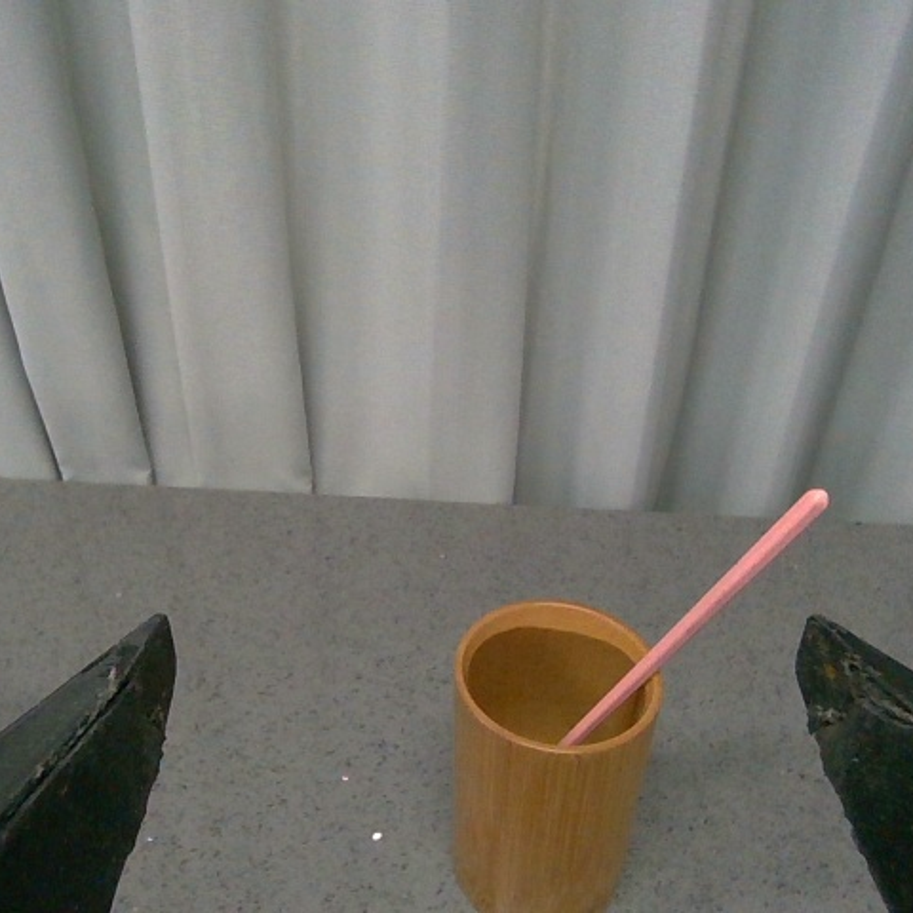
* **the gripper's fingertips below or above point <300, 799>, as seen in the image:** above
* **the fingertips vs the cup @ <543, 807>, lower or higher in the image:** higher
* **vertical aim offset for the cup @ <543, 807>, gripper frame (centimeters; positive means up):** -19.2
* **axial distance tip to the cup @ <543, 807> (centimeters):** 11.1
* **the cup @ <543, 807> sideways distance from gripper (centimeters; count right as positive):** +4.3
